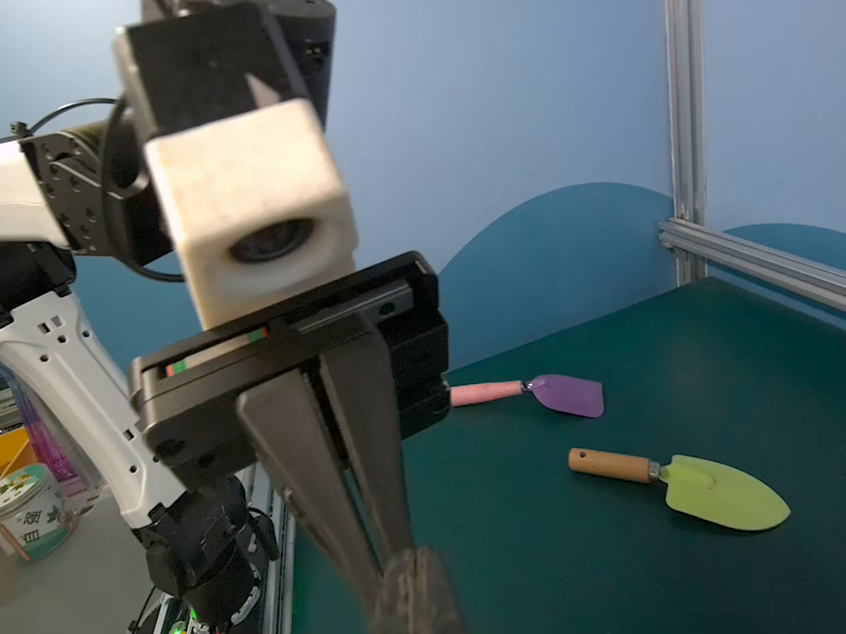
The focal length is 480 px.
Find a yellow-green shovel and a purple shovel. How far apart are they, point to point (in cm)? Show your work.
Yellow-green shovel: at (713, 490), depth ≈ 44.7 cm
Purple shovel: at (570, 395), depth ≈ 61.7 cm
Offset across the image ≈ 9.1 cm
Depth offset = 61.7 - 44.7 = 17.0 cm
Total distance = sqrt(offset across the image^2 + depth offset^2) = sqrt(9.1^2 + 17.0^2) = 19.3 cm
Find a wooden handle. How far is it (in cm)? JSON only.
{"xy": [599, 464], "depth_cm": 50.2}
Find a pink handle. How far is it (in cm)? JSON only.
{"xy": [494, 390], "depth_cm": 65.6}
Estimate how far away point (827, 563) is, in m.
0.380
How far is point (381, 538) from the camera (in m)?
0.118
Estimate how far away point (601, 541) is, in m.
0.446
